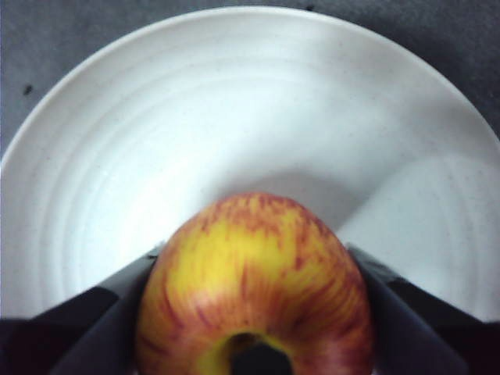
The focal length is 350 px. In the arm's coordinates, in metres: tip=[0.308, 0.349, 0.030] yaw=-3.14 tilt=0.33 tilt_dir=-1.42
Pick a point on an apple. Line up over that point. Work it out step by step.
Apple: at (254, 313)
Spot straight below the gripper: (255, 254)
Error right in the picture ≈ 0.002 m
Error up in the picture ≈ 0.000 m
Picture right, in the arm's axes = (cos(yaw), sin(yaw)) = (cos(-3.14), sin(-3.14)) = (-1.000, -0.002)
Picture up, in the arm's axes = (-sin(yaw), cos(yaw)) = (0.002, -1.000)
Move = error right × picture right + error up × picture up = 0.002 × (-1.000, -0.002) + 0.000 × (0.002, -1.000) = (-0.002, 0.000) m
Goal = tip + move = (0.308, 0.349) + (-0.002, 0.000) = (0.306, 0.349) m
Length of the move = √((-0.002)² + 0.000²) = 0.002 m
Already lined up (within 0.02 m)? 0.002 < 0.02, so yes
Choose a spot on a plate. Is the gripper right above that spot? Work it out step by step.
Plate: at (157, 117)
Spot straight below the gripper: (255, 254)
Error right in the picture ≈ -0.038 m
Error up in the picture ≈ 0.051 m
Picture right, in the arm's axes = (cos(yaw), sin(yaw)) = (cos(-3.14), sin(-3.14)) = (-1.000, -0.002)
Picture up, in the arm's axes = (-sin(yaw), cos(yaw)) = (0.002, -1.000)
Move = error right × picture right + error up × picture up = -0.038 × (-1.000, -0.002) + 0.051 × (0.002, -1.000) = (0.038, -0.051) m
Goal = tip + move = (0.308, 0.349) + (0.038, -0.051) = (0.346, 0.298) m
Length of the move = √(0.038² + (-0.051)²) = 0.064 m
Lined up (within 0.02 m)? 0.064 ≥ 0.02, so no
